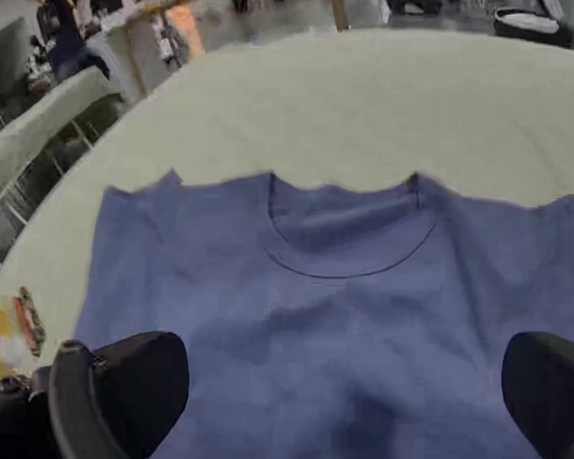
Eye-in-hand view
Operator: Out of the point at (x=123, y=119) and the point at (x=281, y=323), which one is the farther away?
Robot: the point at (x=123, y=119)
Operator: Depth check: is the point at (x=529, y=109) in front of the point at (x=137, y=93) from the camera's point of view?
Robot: yes
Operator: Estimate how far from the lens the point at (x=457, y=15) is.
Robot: 225.3cm
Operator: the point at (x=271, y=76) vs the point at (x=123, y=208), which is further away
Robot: the point at (x=271, y=76)
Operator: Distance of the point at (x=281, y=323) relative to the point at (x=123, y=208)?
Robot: 27.7cm
